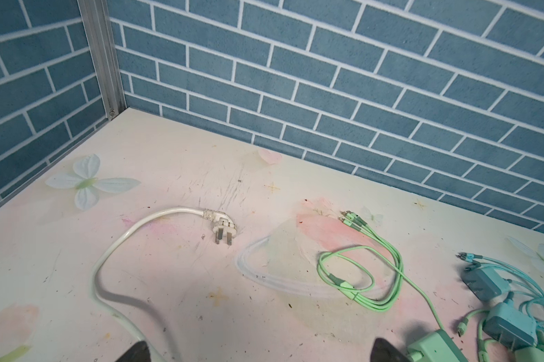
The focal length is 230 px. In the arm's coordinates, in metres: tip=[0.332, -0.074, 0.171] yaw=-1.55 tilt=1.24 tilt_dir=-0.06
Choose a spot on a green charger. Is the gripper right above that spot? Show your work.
Green charger: at (438, 359)
Where the gripper would land: below the picture
Offset right in the picture ≈ 0.242 m
Offset up in the picture ≈ 0.041 m
Picture right, in the arm's axes = (cos(yaw), sin(yaw)) = (cos(-1.55), sin(-1.55)) = (0.021, -1.000)
Picture up, in the arm's axes = (-sin(yaw), cos(yaw)) = (1.000, 0.021)
Move = offset right × picture right + offset up × picture up = 0.242 × (0.021, -1.000) + 0.041 × (1.000, 0.021) = (0.046, -0.241) m
New position = tip + move = (0.332, -0.074) + (0.046, -0.241) = (0.378, -0.315) m
Length of the move = √(0.046² + (-0.241)²) = 0.245 m
Lined up (within 0.02 m)? 0.245 ≥ 0.02, so no
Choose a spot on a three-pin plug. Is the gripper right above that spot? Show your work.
Three-pin plug: at (223, 230)
Where the gripper would land: below the picture
Offset right in the picture ≈ -0.009 m
Offset up in the picture ≈ 0.189 m
Picture right, in the arm's axes = (cos(yaw), sin(yaw)) = (cos(-1.55), sin(-1.55)) = (0.021, -1.000)
Picture up, in the arm's axes = (-sin(yaw), cos(yaw)) = (1.000, 0.021)
Move = offset right × picture right + offset up × picture up = -0.009 × (0.021, -1.000) + 0.189 × (1.000, 0.021) = (0.189, 0.013) m
New position = tip + move = (0.332, -0.074) + (0.189, 0.013) = (0.521, -0.061) m
Length of the move = √(0.189² + 0.013²) = 0.189 m
Lined up (within 0.02 m)? 0.189 ≥ 0.02, so no
